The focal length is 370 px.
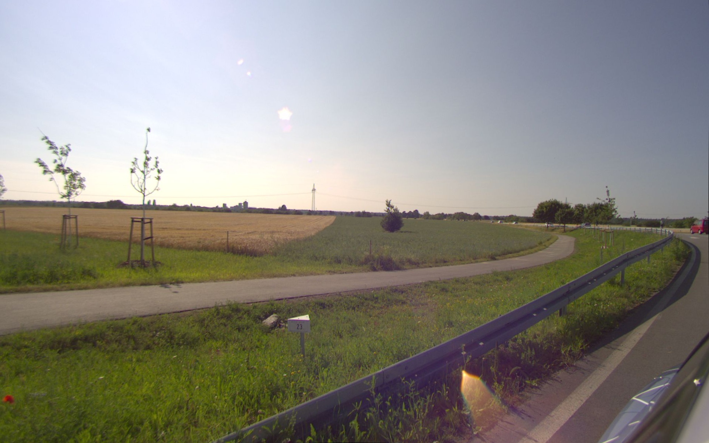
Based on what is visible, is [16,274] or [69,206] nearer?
[16,274]

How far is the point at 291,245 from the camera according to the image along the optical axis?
2177 cm

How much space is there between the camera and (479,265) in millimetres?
20667

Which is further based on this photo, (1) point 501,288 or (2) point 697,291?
(1) point 501,288

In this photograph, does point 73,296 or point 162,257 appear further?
point 162,257

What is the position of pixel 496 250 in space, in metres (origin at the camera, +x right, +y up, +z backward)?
(11.81, -2.54, -29.45)

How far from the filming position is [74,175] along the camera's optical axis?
19.6 m

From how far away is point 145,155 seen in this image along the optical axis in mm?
14301

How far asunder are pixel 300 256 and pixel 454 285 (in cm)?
863

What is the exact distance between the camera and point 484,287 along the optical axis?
41.1 feet

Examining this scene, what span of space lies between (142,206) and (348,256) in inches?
353

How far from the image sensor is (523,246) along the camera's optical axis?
37.9 m

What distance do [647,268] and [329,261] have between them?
442 inches

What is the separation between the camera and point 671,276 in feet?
29.5

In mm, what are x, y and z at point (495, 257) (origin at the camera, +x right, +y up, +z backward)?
(10318, -2778, -26038)

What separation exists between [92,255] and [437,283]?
14627mm

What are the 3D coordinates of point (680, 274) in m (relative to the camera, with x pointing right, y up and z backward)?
(8.82, -1.47, -9.80)

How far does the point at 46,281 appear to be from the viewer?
930 centimetres

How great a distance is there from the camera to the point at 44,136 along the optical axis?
1954cm

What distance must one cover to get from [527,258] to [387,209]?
49.6 meters

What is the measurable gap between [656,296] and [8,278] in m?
14.5

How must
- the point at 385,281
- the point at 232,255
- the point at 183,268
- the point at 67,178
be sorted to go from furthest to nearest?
the point at 67,178
the point at 232,255
the point at 183,268
the point at 385,281

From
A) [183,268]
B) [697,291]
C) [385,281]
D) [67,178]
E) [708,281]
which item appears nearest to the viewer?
[697,291]
